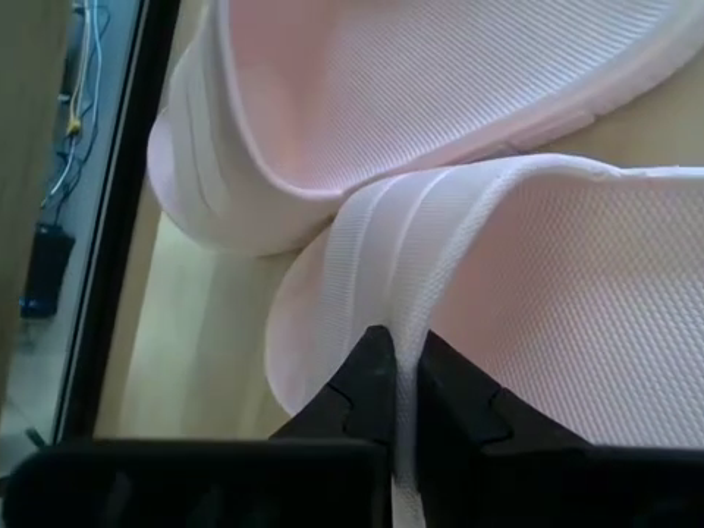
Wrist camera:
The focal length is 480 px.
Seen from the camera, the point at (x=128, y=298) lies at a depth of 0.31 m.
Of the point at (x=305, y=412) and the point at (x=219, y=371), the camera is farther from the point at (x=219, y=371).
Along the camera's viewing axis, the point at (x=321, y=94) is 0.19 m out.
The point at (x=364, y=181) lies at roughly 0.17 m from the camera.
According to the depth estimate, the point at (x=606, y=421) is 0.12 m from the camera.
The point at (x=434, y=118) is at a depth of 0.16 m.
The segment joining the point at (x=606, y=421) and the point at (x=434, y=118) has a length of 0.10 m.
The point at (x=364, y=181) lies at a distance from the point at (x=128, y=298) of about 0.21 m.
